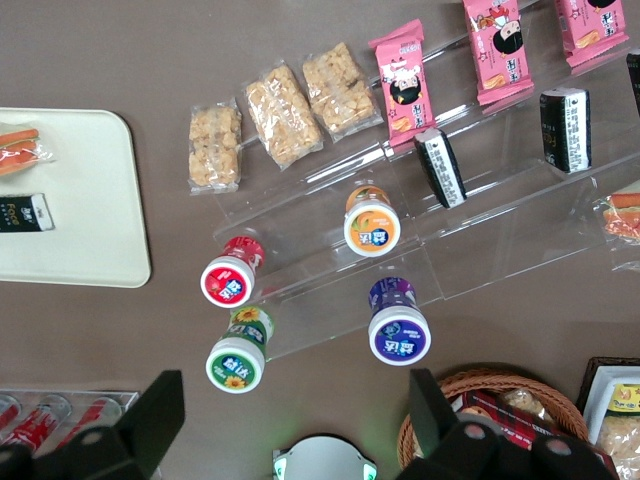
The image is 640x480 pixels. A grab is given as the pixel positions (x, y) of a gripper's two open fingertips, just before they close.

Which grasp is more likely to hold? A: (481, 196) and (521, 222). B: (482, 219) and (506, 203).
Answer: A

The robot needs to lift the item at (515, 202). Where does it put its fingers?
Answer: [[487, 221], [529, 177]]

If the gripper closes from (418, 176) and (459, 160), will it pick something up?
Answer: Yes

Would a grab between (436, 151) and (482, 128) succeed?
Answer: No

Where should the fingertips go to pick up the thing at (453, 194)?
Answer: [[414, 176], [461, 155]]

